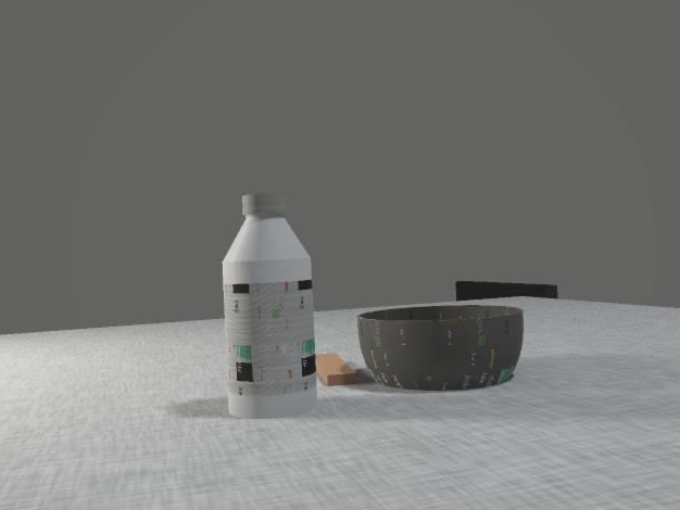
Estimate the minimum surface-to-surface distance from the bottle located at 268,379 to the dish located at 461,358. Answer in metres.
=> 0.056 meters
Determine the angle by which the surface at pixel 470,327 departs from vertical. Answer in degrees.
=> 1 degree
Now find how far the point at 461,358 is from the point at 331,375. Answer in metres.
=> 0.109 meters
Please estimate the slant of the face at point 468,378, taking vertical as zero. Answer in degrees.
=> 26 degrees
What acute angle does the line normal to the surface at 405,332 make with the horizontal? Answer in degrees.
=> 2 degrees
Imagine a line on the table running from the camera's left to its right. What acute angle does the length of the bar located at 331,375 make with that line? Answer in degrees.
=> 82 degrees
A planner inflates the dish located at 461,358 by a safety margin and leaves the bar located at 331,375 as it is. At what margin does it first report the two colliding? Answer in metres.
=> 0.011 meters
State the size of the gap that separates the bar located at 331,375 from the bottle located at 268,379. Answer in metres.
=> 0.045 meters
